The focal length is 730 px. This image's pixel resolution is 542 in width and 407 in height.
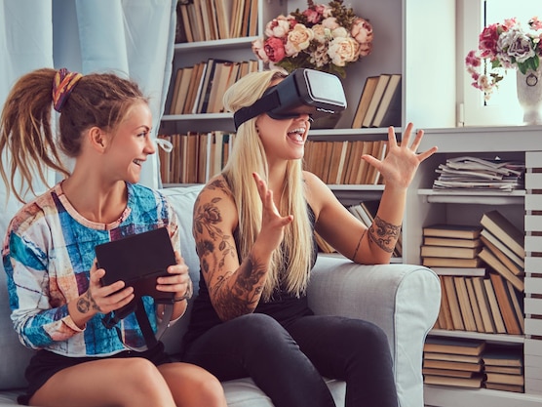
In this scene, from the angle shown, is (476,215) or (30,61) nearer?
(30,61)

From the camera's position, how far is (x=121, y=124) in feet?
4.67

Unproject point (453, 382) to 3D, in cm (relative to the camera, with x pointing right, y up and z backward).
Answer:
(64, -62, -255)

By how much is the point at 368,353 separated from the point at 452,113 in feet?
5.61

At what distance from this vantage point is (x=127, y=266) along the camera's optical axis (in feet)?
4.17

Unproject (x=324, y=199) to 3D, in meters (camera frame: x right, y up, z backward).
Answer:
(0.14, 0.01, -1.92)

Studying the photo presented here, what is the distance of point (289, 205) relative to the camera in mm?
1784

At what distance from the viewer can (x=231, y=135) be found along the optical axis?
9.98ft

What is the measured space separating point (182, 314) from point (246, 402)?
300 millimetres

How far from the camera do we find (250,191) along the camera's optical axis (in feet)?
5.62

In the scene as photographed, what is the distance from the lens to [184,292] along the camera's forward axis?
141 centimetres

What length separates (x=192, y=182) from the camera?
3183 millimetres

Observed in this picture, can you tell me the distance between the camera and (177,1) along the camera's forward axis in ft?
10.6

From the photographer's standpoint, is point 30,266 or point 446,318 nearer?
point 30,266

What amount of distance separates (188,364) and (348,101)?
5.83ft

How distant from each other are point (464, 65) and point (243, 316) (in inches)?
72.4

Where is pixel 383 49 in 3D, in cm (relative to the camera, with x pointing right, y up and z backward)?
(45, 62, -293)

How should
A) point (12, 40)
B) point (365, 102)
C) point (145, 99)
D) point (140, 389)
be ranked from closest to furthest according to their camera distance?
1. point (140, 389)
2. point (145, 99)
3. point (12, 40)
4. point (365, 102)

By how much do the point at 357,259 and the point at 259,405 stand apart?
0.58m

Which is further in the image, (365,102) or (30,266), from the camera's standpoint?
(365,102)

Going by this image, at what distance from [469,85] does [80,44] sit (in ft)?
5.02

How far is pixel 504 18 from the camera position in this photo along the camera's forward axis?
2.88 m

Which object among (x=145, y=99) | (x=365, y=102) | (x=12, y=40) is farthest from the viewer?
(x=365, y=102)
